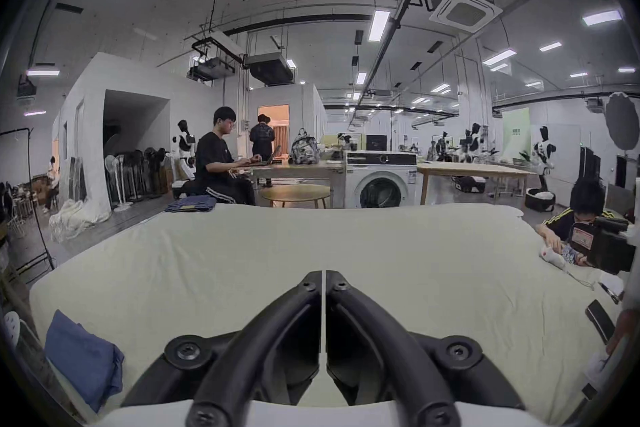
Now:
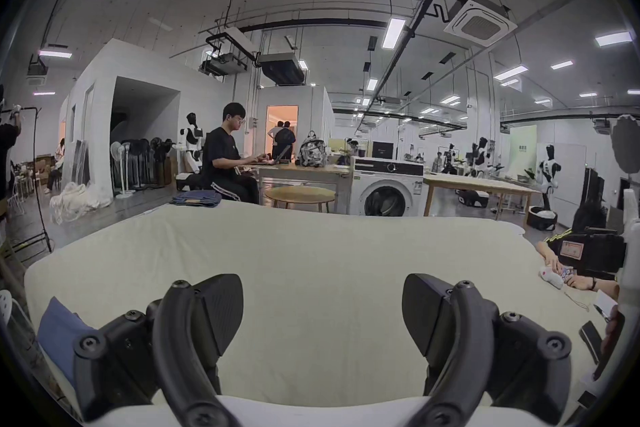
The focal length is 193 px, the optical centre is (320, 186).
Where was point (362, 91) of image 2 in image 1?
[352, 85]
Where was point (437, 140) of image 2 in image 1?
[430, 129]
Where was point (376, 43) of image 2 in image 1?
[362, 37]
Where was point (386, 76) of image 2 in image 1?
[375, 69]
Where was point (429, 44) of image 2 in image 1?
[415, 34]
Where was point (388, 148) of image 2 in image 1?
[382, 140]
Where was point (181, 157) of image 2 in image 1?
[175, 165]
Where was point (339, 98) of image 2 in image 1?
[330, 94]
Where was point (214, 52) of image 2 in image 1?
[201, 58]
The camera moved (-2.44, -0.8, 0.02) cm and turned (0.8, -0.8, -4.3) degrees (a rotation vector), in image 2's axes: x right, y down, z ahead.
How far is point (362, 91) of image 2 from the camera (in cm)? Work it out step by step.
In image 1: (352, 85)
Lens distortion: too large to triangulate
Estimated depth ≈ 800.2 cm
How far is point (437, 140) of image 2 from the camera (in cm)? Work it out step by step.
In image 1: (430, 129)
Lens distortion: too large to triangulate
Estimated depth ≈ 711.7 cm
